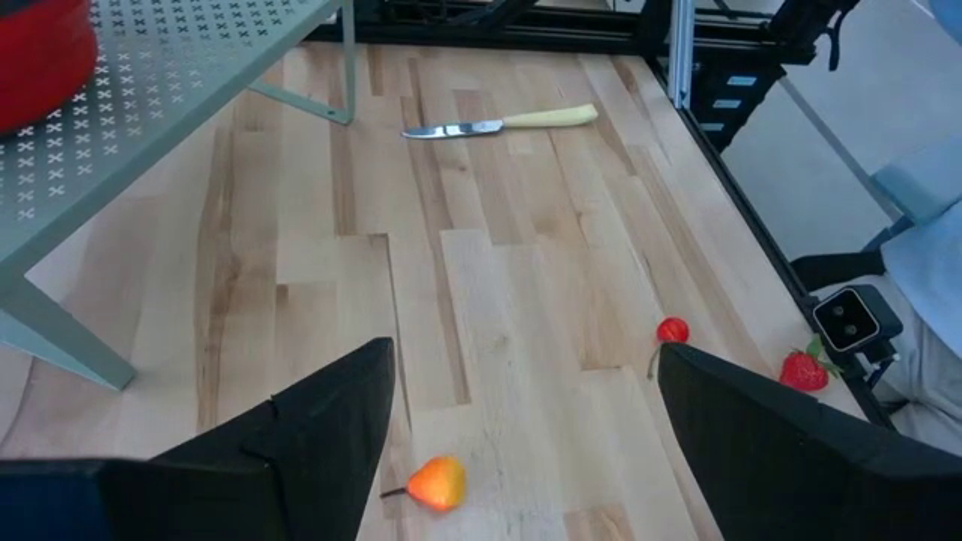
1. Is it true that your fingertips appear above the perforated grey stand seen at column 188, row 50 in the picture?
no
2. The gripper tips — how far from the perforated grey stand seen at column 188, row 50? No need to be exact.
30 centimetres
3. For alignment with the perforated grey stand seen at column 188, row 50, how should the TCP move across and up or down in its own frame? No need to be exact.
19 centimetres left, then 8 centimetres up
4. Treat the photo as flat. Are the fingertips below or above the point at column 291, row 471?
above
